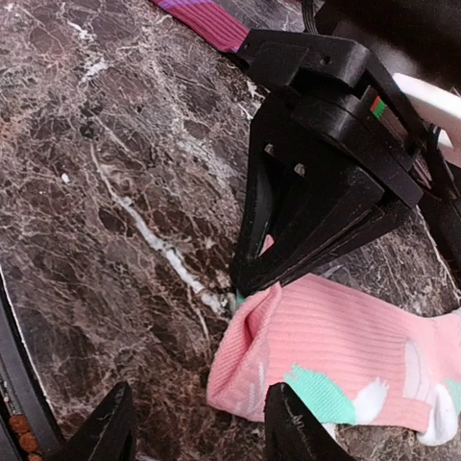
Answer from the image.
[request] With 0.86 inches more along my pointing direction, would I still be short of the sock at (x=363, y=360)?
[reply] Yes.
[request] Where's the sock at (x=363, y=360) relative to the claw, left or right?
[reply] right
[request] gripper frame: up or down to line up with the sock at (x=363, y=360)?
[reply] Down.
